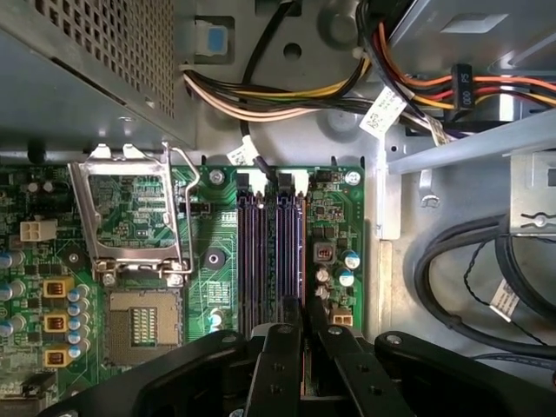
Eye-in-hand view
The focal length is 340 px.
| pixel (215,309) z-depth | 0.18m. |
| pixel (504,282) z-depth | 0.20m. |
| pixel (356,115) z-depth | 0.19m. |
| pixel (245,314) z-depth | 0.17m. |
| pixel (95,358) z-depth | 0.18m. |
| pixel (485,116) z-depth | 0.19m. |
